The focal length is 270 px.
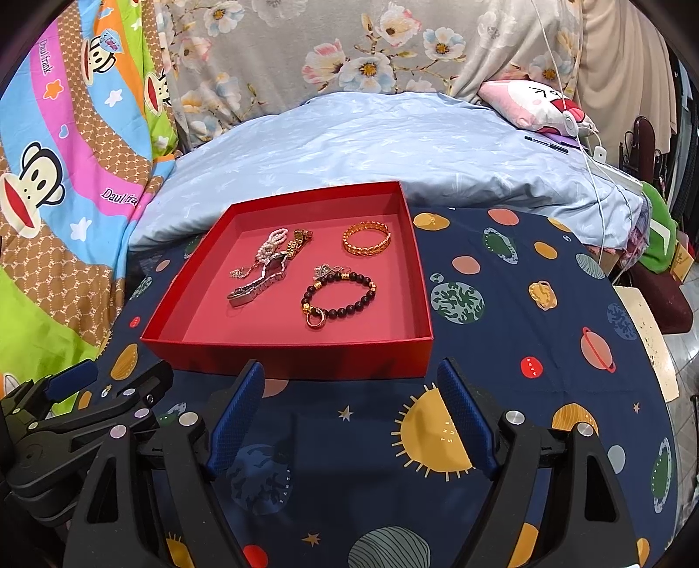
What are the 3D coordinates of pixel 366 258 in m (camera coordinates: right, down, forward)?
(0.017, -0.040, 0.293)

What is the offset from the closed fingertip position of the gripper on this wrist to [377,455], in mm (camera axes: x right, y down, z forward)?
(16, 68, 24)

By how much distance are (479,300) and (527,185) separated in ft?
0.891

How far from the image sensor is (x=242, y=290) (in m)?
0.269

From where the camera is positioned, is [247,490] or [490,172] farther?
[490,172]

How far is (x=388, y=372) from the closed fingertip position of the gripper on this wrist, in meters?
0.062

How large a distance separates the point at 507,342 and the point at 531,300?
0.062 meters

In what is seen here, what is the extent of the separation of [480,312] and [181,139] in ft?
3.828

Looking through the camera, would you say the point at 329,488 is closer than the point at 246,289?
Yes

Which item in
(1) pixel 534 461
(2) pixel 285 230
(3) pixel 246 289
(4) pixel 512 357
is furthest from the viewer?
(2) pixel 285 230

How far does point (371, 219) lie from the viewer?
0.347 meters

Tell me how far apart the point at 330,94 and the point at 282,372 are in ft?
3.590

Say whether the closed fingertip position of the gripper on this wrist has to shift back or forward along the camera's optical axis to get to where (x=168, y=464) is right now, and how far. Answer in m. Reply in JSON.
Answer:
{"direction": "back", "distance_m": 0.081}

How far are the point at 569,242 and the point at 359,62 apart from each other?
985 mm

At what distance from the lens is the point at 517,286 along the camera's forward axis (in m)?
0.236

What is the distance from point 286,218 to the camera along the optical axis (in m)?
0.360

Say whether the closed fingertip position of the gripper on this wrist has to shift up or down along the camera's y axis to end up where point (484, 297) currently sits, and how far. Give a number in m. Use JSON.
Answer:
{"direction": "up", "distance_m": 0.034}

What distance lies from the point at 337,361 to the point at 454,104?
109.1 cm

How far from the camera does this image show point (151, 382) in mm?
109

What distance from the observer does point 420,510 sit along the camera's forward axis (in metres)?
0.123

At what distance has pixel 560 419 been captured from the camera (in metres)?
0.140

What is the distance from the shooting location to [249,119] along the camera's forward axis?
923 mm

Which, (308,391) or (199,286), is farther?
(199,286)

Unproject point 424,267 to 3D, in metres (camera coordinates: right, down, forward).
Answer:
(0.076, -0.027, 0.271)

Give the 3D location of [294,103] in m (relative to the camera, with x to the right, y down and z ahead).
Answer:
(-0.234, -0.786, 0.896)

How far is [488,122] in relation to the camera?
66.5cm

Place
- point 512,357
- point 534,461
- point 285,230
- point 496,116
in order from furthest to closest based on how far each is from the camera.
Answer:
point 496,116 > point 285,230 > point 512,357 > point 534,461
